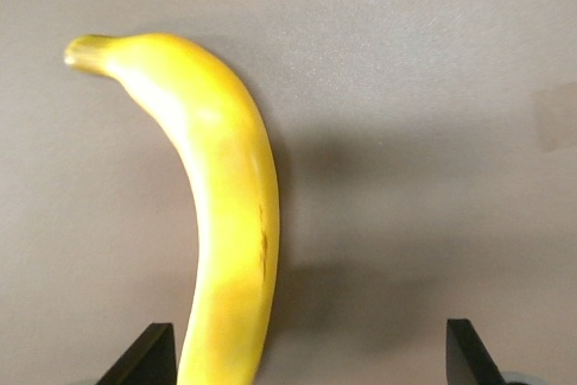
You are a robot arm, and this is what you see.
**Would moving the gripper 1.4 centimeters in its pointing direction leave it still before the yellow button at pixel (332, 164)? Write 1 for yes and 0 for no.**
I can't spot any yellow button.

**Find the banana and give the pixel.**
(238, 223)

